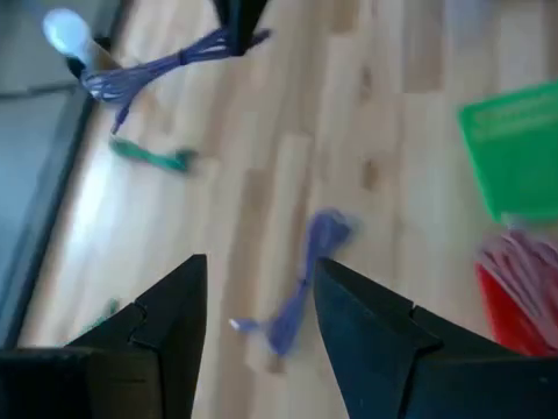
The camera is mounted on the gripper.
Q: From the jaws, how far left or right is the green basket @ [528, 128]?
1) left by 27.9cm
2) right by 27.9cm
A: 2) right by 27.9cm
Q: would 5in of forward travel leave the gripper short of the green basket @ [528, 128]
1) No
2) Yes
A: 2) Yes
